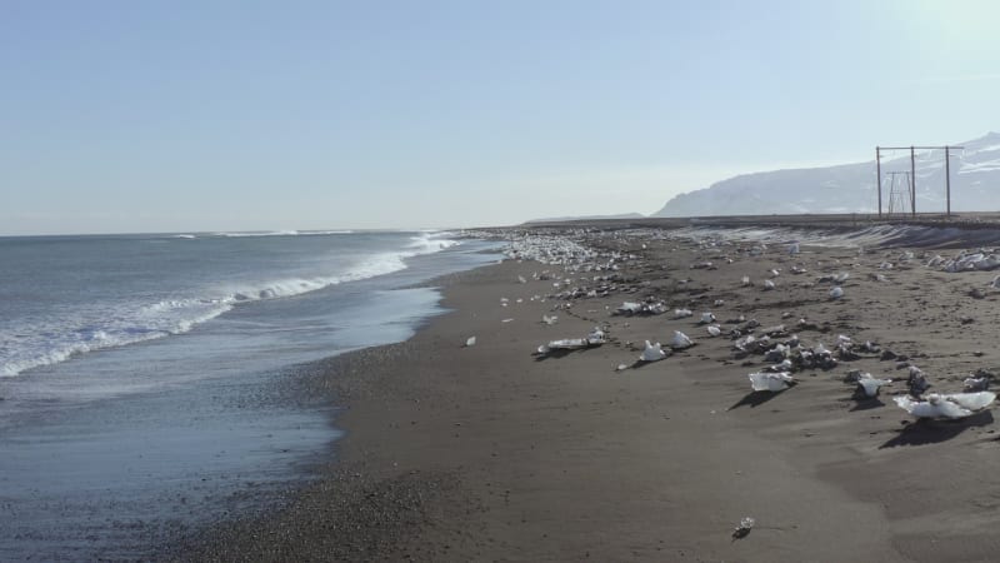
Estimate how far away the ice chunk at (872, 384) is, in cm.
666.8
